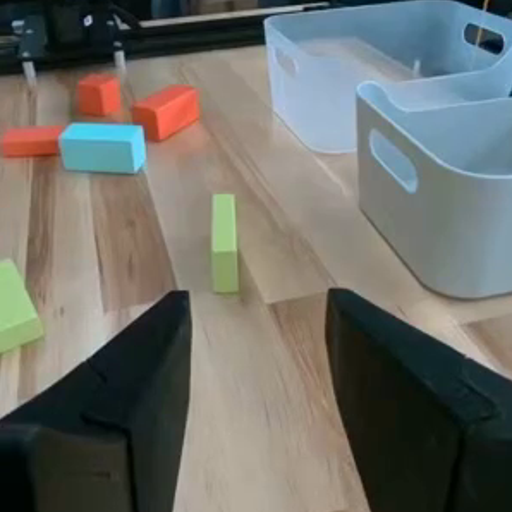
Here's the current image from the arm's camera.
### What's the end-to-end length of the blue block @ (102, 146)? (in mm) Leave out the unit.
67

### gripper aperture needed for the blue block @ (102, 146)? (in mm) Leave out the unit.
37

### Distance, the lime green bar block @ (6, 316) to the blue block @ (102, 146)? (in mm) Leave out the unit.
180

### What's the depth to the lime green bar block @ (6, 316)? (in mm) Leave out the unit.
289

